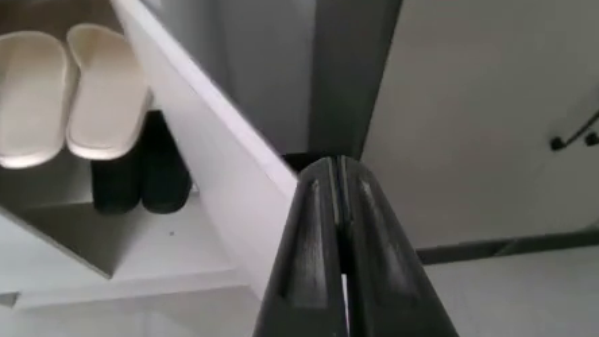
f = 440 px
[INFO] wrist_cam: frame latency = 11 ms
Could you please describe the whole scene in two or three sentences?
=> Pale slippers and a darker pair of footwear sit in what looks like an open white cabinet on the left. Two dark gripper fingers reach up from the bottom of the picture. On the right is a pale, flat surface with a dark handle at the edge of the view.
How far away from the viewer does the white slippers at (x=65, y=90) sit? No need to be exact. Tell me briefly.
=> Depth: 53 cm.
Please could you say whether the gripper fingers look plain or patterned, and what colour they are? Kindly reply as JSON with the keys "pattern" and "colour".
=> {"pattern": "plain", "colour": "black"}
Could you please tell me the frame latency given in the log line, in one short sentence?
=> The frame latency is 11 ms.
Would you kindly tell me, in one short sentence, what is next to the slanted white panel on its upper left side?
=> A pair of white slippers is next to the panel.
